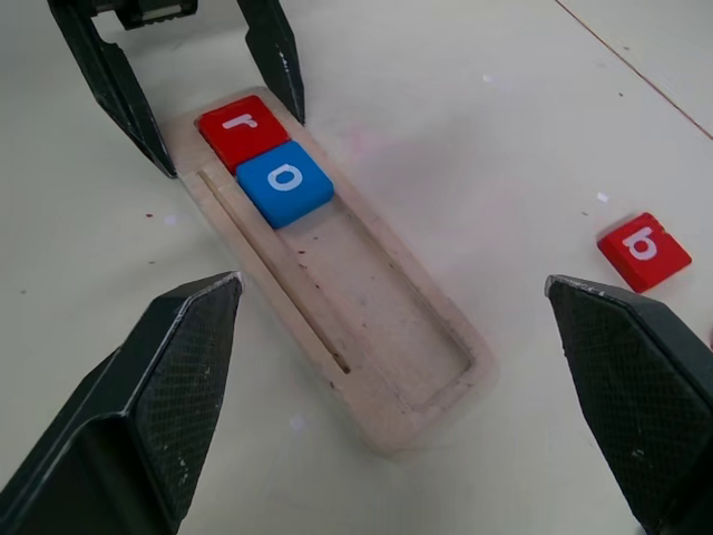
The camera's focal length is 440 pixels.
1. For grasp planning, which is the physically smaller object: the blue block near x=283, y=181 or the wooden tray near x=390, y=342?
(a) the wooden tray (b) the blue block
b
2. Vertically in the image, from the blue block near x=283, y=181 to the wooden tray near x=390, y=342: up or down?
(a) up (b) down
b
3. Taking the blue block near x=283, y=181 as the reference point, is the wooden tray near x=390, y=342 to the right or to the left in the picture?
(a) right (b) left
a
